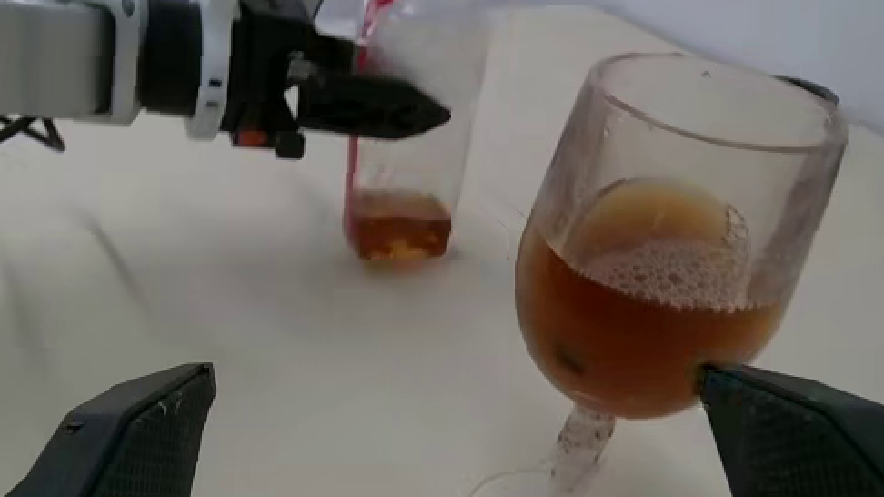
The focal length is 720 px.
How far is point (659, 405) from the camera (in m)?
0.185
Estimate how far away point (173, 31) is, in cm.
29.5
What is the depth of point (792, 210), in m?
0.159
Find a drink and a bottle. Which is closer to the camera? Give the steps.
Drink: pixel (633, 301), depth ≈ 17.1 cm
Bottle: pixel (426, 28), depth ≈ 32.3 cm
Comparison: 17.1 < 32.3
Closer: drink
